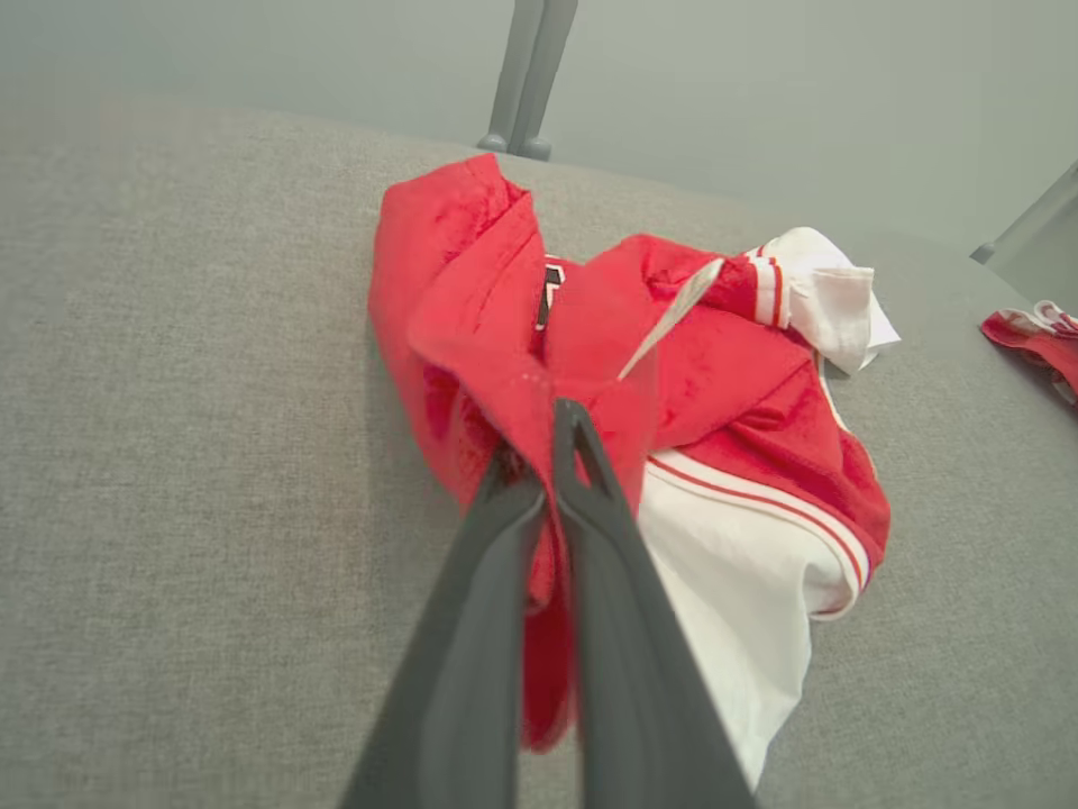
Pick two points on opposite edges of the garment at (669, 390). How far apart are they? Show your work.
True span ~ 25.1 cm
Endpoints: (439, 169), (866, 580)
Apparent span = sqrt((866 - 439)**2 + (580 - 169)**2) = 593 px
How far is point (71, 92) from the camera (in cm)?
31.4
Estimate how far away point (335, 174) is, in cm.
32.7
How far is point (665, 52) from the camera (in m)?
0.678
